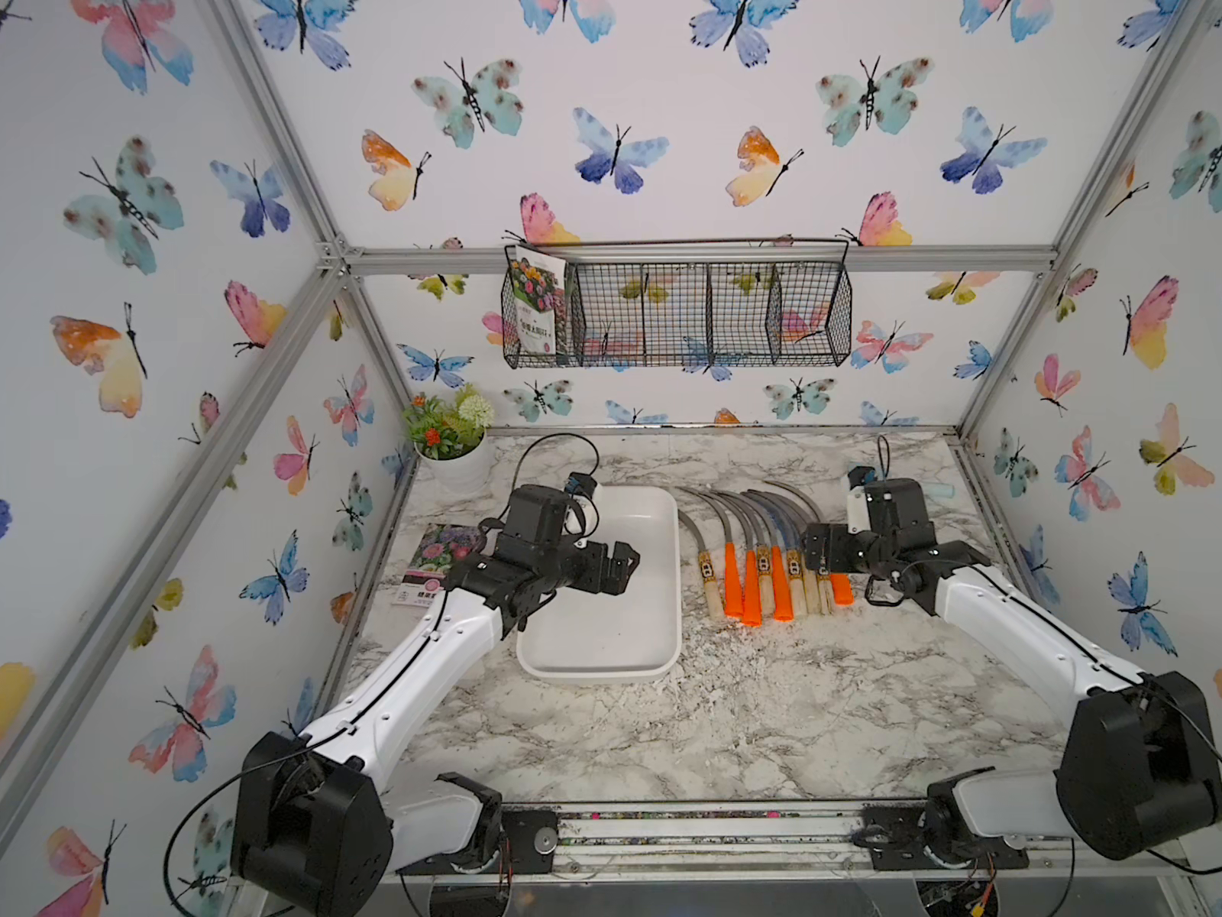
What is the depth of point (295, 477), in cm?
89.2
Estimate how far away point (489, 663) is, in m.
0.910
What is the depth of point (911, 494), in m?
0.670
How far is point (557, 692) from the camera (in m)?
0.884
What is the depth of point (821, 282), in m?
0.963
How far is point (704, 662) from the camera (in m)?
0.911
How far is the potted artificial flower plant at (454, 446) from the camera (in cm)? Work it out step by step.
Actual span ≈ 18.4 cm
Opposite edges: (446, 398), (461, 493)
Span in pixels = √((461 - 446)² + (493 - 398)²) = 96 px
Focal length ≈ 580 px
Depth = focal length · actual span / span in pixels = 580 · 18.4 / 96 = 111.2 cm
